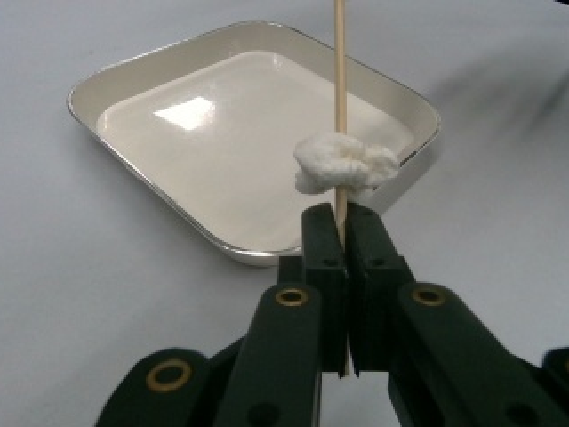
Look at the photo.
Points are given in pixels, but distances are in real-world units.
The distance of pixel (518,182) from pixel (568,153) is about 52 mm.
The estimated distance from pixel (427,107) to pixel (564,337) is 129 mm.
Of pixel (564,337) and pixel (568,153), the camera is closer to pixel (564,337).
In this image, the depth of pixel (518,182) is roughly 205 mm.
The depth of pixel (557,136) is 237 mm.
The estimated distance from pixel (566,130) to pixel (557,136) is 11 mm.
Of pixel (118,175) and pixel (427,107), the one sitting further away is pixel (427,107).
